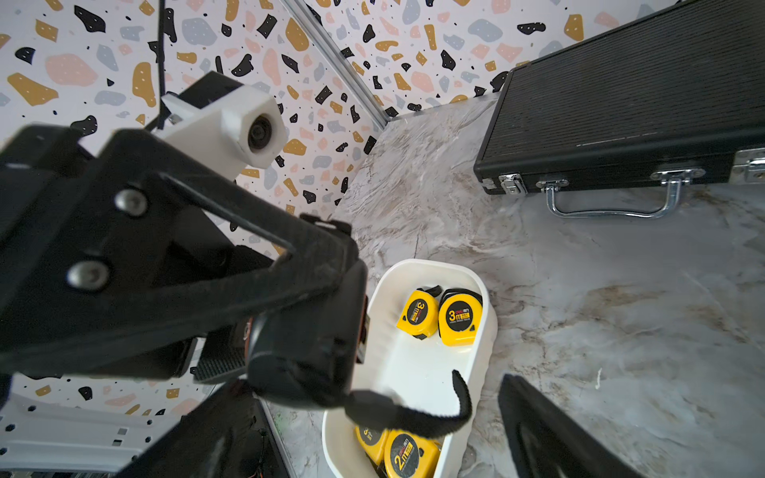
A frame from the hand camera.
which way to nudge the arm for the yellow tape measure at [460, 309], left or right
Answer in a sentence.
The lateral correction needed for the yellow tape measure at [460, 309] is to the right.
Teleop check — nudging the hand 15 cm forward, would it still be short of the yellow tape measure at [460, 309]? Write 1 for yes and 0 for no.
1
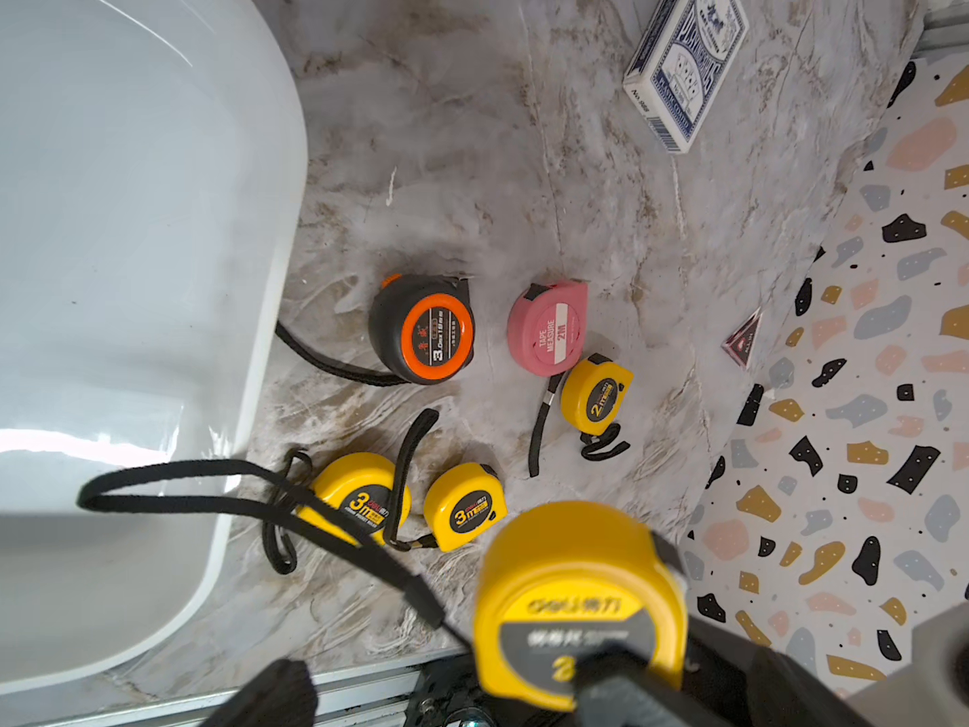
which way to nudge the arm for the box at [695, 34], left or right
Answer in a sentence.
The lateral correction needed for the box is to the right.
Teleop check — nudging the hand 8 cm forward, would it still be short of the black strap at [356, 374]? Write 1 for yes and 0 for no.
1
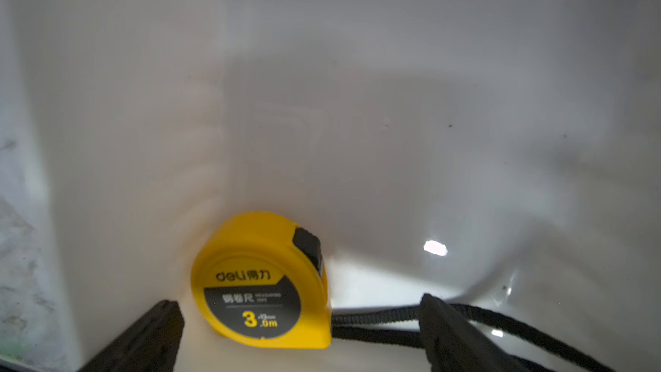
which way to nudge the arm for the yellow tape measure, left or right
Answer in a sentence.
The lateral correction needed for the yellow tape measure is to the left.
